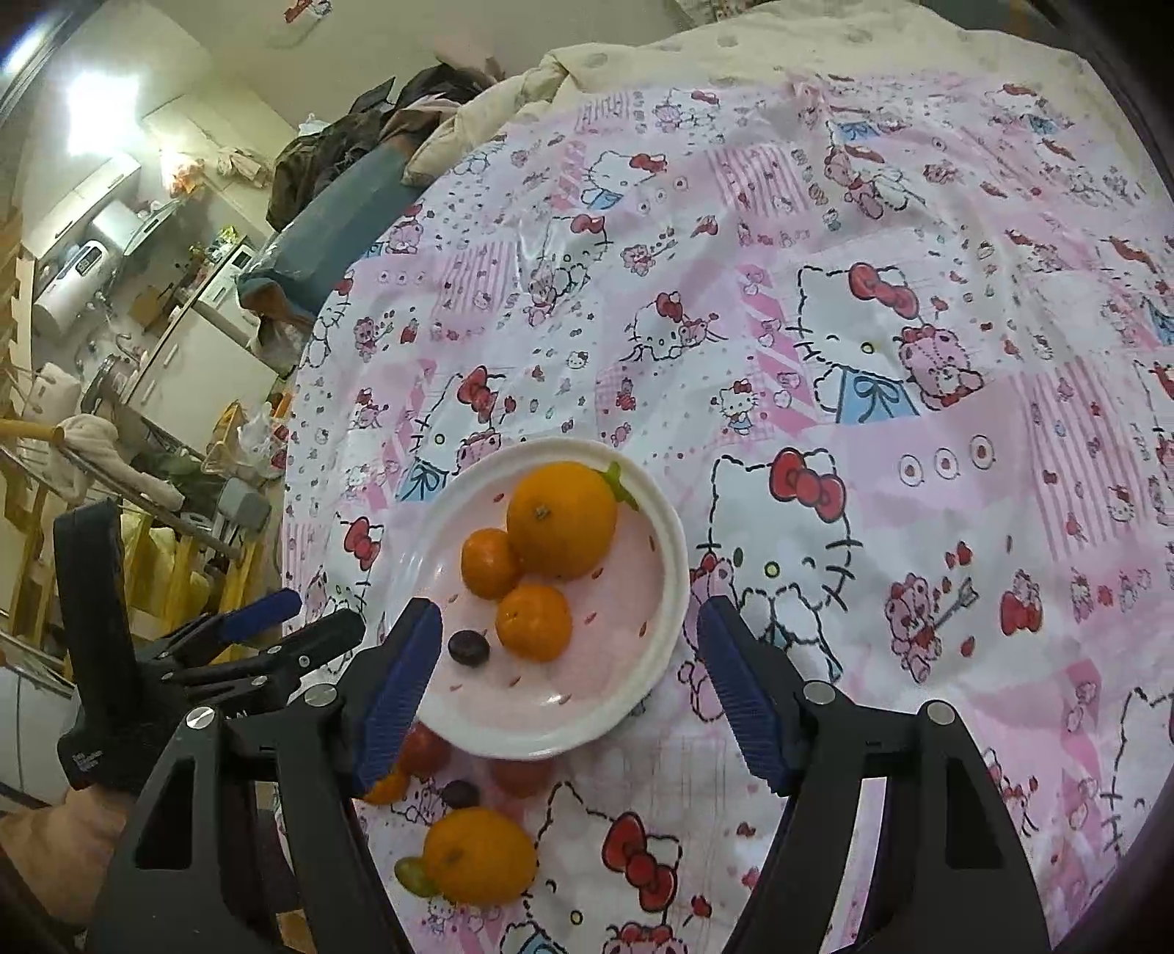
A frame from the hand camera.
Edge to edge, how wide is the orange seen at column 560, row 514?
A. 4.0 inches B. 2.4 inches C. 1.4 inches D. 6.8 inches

B

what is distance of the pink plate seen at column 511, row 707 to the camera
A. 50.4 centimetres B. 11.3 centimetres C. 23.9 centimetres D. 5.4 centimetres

C

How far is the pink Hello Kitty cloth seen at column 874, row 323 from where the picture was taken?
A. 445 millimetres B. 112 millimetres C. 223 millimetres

C

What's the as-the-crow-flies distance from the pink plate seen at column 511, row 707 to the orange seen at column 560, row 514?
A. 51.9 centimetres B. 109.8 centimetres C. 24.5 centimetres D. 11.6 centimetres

D

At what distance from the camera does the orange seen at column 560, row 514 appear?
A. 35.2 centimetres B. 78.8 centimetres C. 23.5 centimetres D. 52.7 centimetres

C

